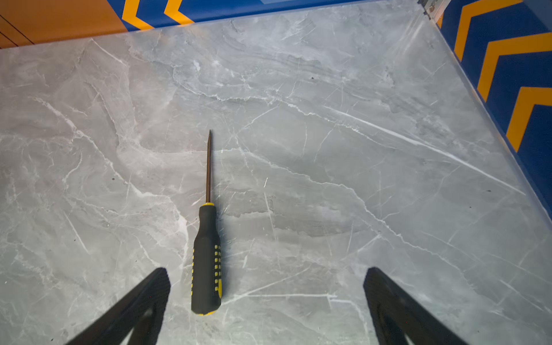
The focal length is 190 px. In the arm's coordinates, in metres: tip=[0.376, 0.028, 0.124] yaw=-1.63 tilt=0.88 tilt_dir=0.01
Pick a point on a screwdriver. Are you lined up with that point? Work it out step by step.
Screwdriver: at (205, 265)
Spot straight below the gripper: (278, 268)
Gap right in the picture ≈ -0.066 m
Gap up in the picture ≈ 0.004 m
Picture right, in the arm's axes = (cos(yaw), sin(yaw)) = (cos(-1.63), sin(-1.63)) = (-0.059, -0.998)
Picture up, in the arm's axes = (-sin(yaw), cos(yaw)) = (0.998, -0.059)
Move = gap right × picture right + gap up × picture up = -0.066 × (-0.059, -0.998) + 0.004 × (0.998, -0.059) = (0.008, 0.066) m
Goal = tip + move = (0.376, 0.028) + (0.008, 0.066) = (0.384, 0.094) m
Length of the move = √(0.008² + 0.066²) = 0.066 m
Lined up (within 0.02 m)? 0.066 ≥ 0.02, so no
